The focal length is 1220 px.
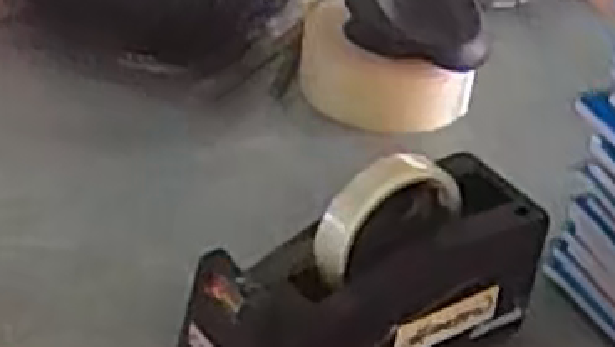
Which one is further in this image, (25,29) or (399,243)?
(25,29)

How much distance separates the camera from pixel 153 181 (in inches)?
34.84

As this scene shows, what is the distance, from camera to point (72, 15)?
3.428 ft

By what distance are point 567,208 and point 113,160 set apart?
1.102 feet

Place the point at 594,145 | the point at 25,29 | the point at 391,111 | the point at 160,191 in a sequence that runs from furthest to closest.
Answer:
the point at 25,29, the point at 391,111, the point at 160,191, the point at 594,145

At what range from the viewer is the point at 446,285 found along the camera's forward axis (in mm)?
666

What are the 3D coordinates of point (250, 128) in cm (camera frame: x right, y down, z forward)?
(-4.6, -3.6, 97.4)

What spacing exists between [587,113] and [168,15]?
15.62 inches

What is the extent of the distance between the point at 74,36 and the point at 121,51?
65 mm

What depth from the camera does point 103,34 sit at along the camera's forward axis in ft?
3.346

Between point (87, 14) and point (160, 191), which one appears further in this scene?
point (87, 14)

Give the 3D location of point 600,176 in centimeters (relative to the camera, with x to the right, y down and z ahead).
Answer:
(18.4, 0.2, 76.6)

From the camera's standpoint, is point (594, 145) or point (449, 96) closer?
point (594, 145)

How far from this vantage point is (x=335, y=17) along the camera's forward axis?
39.21 inches

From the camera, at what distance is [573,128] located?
104.6 centimetres

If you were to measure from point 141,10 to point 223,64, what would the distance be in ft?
0.271

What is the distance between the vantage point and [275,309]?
2.185 feet

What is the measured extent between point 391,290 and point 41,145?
37.1cm

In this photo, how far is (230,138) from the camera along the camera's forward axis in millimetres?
961

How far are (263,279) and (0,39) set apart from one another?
0.499 meters

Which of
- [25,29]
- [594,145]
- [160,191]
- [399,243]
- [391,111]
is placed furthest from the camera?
[25,29]

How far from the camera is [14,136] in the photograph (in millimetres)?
935

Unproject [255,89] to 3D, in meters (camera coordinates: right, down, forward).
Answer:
(-0.043, -0.069, 1.001)
